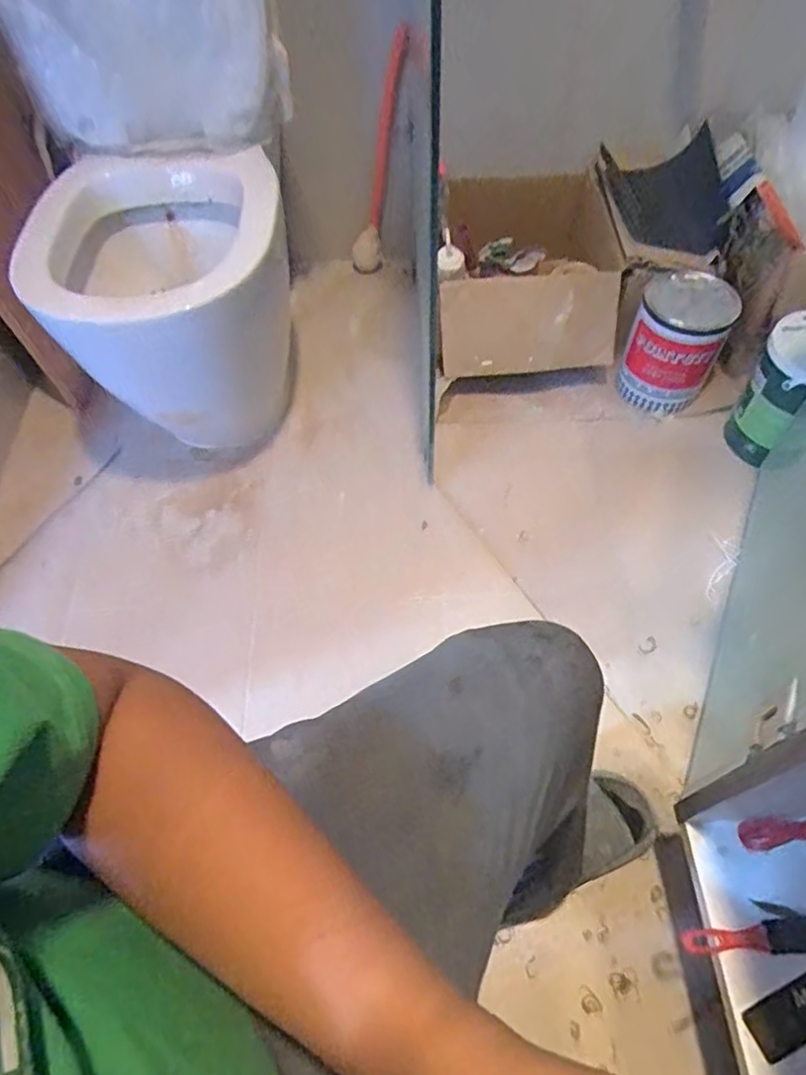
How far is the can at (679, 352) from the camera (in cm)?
120.2
